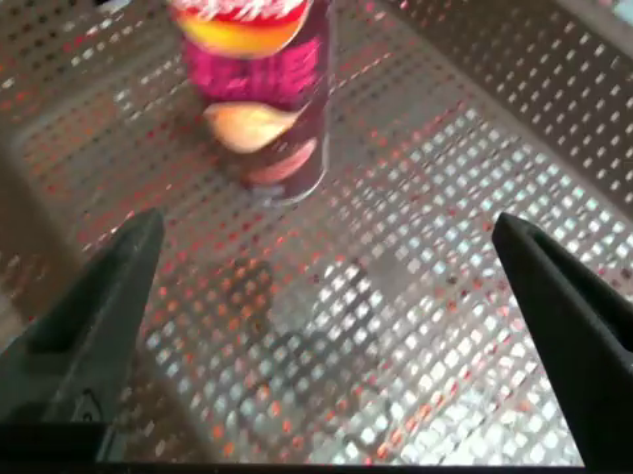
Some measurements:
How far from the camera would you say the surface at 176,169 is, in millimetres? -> 305mm
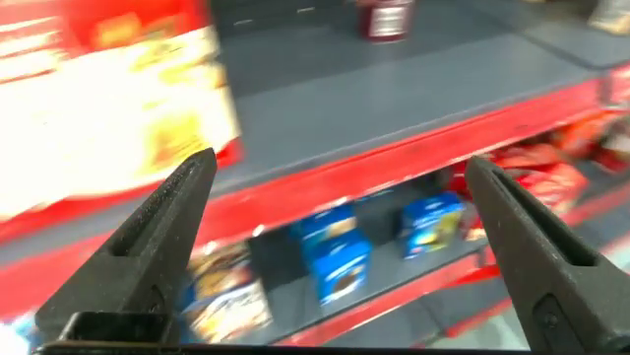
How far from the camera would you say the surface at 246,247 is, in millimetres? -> 699mm
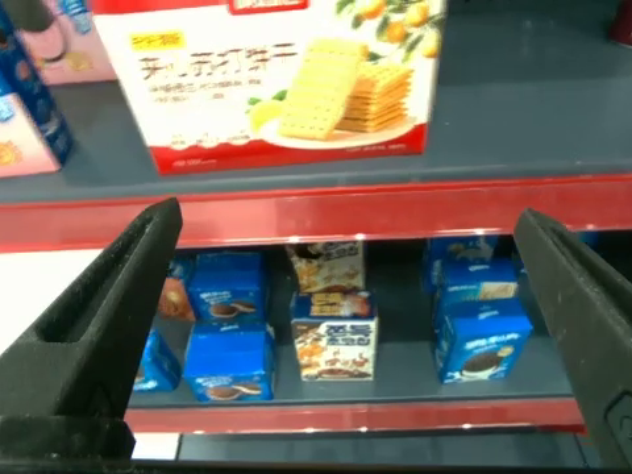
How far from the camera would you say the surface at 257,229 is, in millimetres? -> 323mm
